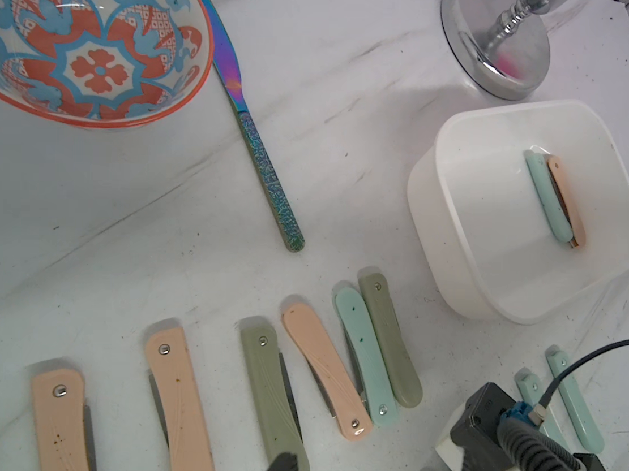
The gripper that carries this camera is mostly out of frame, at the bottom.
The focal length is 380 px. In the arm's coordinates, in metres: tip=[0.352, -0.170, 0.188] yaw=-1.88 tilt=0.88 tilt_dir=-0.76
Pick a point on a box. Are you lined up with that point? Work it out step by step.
Box: at (439, 238)
Spot straight below the gripper: (238, 412)
Error right in the picture ~ 0.133 m
Error up in the picture ~ 0.117 m
Picture right, in the arm's axes = (cos(yaw), sin(yaw)) = (cos(-1.88), sin(-1.88)) = (-0.304, -0.953)
Picture up, in the arm's axes = (-sin(yaw), cos(yaw)) = (0.953, -0.304)
Move = error right * picture right + error up * picture up = 0.133 * (-0.304, -0.953) + 0.117 * (0.953, -0.304) = (0.071, -0.162) m
Goal = tip + move = (0.352, -0.170) + (0.071, -0.162) = (0.423, -0.332) m
Distance to move = sqrt(0.071**2 + (-0.162)**2) = 0.177 m
Lined up (within 0.02 m)? 0.177 >= 0.02, so no
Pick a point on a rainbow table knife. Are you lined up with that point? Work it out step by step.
Rainbow table knife: at (251, 126)
Spot straight below the gripper: (238, 412)
Error right in the picture ~ -0.010 m (measured in the arm's xy plane; from this camera angle, the point appears right of the landing spot)
Error up in the picture ~ 0.187 m
Picture right, in the arm's axes = (cos(yaw), sin(yaw)) = (cos(-1.88), sin(-1.88)) = (-0.304, -0.953)
Picture up, in the arm's axes = (-sin(yaw), cos(yaw)) = (0.953, -0.304)
Move = error right * picture right + error up * picture up = -0.010 * (-0.304, -0.953) + 0.187 * (0.953, -0.304) = (0.181, -0.047) m
Goal = tip + move = (0.352, -0.170) + (0.181, -0.047) = (0.533, -0.217) m
Distance to move = sqrt(0.181**2 + (-0.047)**2) = 0.187 m
Lined up (within 0.02 m)? 0.187 >= 0.02, so no
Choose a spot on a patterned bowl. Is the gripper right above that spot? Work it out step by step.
Patterned bowl: at (68, 21)
Spot straight below the gripper: (238, 412)
Error right in the picture ~ -0.125 m
Error up in the picture ~ 0.216 m
Picture right, in the arm's axes = (cos(yaw), sin(yaw)) = (cos(-1.88), sin(-1.88)) = (-0.304, -0.953)
Picture up, in the arm's axes = (-sin(yaw), cos(yaw)) = (0.953, -0.304)
Move = error right * picture right + error up * picture up = -0.125 * (-0.304, -0.953) + 0.216 * (0.953, -0.304) = (0.244, 0.053) m
Goal = tip + move = (0.352, -0.170) + (0.244, 0.053) = (0.596, -0.117) m
Distance to move = sqrt(0.244**2 + 0.053**2) = 0.250 m
Lined up (within 0.02 m)? 0.250 >= 0.02, so no
